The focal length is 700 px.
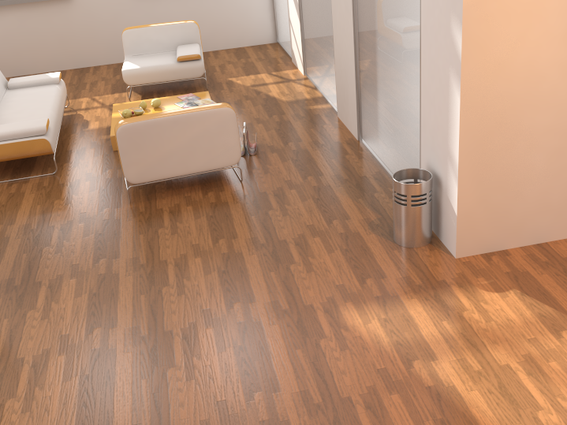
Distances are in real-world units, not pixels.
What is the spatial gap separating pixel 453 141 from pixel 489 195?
411mm

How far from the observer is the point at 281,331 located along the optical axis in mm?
3799

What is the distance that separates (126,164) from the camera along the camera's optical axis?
525 cm

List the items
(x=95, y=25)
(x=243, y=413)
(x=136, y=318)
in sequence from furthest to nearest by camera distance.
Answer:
(x=95, y=25)
(x=136, y=318)
(x=243, y=413)

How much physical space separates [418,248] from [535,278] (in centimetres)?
75

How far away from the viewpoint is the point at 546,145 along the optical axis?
4.08 metres

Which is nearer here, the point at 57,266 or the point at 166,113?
the point at 57,266

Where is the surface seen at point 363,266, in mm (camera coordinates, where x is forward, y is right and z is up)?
(4322, 498, -332)

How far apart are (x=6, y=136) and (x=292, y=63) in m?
3.91

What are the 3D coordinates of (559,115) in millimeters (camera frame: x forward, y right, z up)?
(4008, 1590, 559)

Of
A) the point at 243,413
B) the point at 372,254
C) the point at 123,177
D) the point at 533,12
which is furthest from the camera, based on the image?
the point at 123,177

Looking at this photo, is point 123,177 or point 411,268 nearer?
point 411,268

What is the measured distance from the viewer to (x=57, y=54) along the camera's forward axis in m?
9.30

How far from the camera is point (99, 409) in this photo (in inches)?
133

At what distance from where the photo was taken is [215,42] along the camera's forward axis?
962 centimetres

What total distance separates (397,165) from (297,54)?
11.6 ft

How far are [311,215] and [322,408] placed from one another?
77.2 inches

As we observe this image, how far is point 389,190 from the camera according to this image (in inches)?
207

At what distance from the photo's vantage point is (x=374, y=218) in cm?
486

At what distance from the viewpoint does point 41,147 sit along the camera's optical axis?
19.6 ft

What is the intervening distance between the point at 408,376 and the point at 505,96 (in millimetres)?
1656

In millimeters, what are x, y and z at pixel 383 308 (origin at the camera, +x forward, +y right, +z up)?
(3903, 560, -538)

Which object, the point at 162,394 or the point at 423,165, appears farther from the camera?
the point at 423,165
